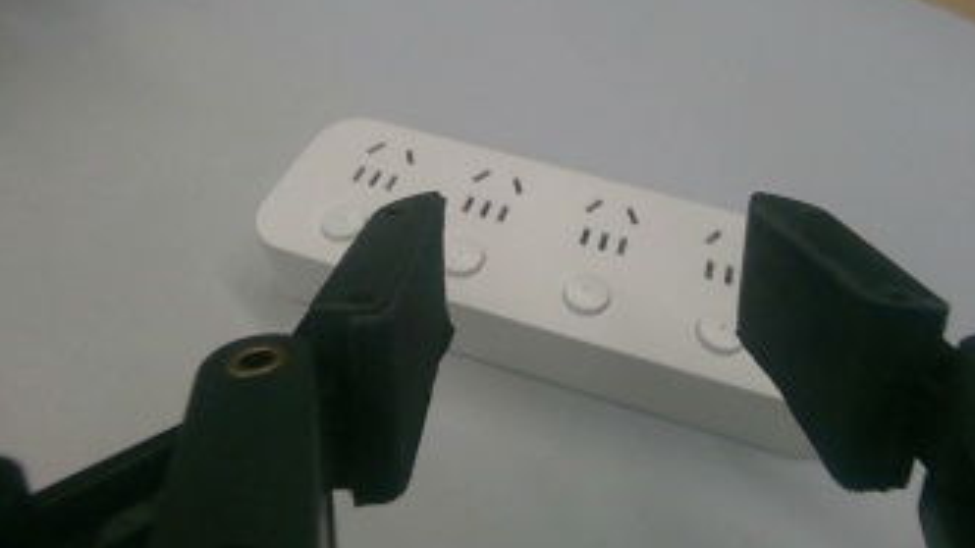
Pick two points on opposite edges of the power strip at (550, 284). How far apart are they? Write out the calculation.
Real size ~ 7.2 cm
Endpoints: (523, 373), (584, 176)
Size in the image = sqrt((584 - 523)**2 + (373 - 176)**2) = 206 px
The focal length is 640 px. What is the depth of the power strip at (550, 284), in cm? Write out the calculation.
Distance from the camera = focal length * real size / size in the image = 640 * 7.2 / 206 = 22.4 cm
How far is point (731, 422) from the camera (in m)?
0.194
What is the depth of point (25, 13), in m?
0.338
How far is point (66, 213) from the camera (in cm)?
25.0
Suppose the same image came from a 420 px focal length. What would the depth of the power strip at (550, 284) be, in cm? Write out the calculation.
Distance from the camera = focal length * real size / size in the image = 420 * 7.2 / 206 = 14.7 cm
